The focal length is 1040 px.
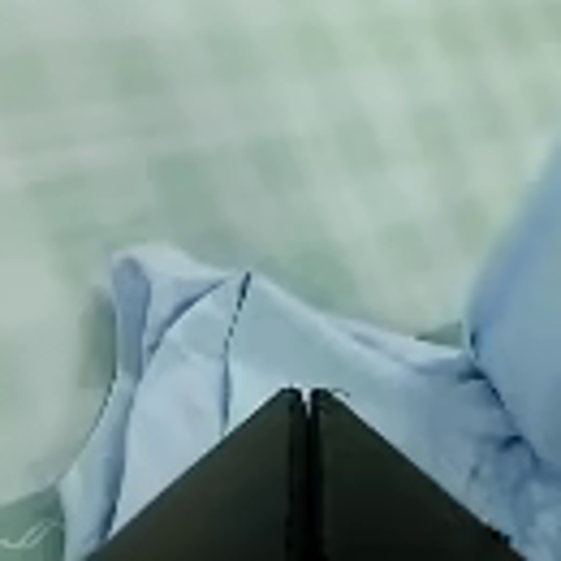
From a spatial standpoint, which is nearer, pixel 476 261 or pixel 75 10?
pixel 75 10

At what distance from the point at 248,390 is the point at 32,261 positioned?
139 millimetres

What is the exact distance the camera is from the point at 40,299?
1.751 ft

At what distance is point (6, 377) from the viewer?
510 mm

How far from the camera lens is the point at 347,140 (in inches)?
27.65

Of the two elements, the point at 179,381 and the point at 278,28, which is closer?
the point at 179,381

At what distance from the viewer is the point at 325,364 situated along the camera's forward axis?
620 mm

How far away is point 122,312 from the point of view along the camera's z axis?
0.558 metres

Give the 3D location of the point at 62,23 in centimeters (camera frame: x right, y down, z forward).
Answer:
(-12.4, -14.7, 59.5)

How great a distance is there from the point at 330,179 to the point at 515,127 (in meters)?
0.215

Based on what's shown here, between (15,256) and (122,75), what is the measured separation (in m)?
0.139

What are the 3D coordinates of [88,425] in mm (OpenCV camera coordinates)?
(-96, 73, 527)

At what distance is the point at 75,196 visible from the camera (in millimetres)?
564

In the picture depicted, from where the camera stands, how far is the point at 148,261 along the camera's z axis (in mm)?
578

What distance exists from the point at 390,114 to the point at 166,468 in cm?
32.2

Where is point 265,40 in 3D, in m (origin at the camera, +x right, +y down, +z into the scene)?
(-0.010, -0.159, 0.685)

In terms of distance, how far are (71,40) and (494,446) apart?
1.124 feet

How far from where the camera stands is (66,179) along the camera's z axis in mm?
565

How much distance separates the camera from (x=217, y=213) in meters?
0.618

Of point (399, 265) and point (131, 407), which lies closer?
point (131, 407)

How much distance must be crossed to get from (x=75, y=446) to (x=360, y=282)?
8.98 inches
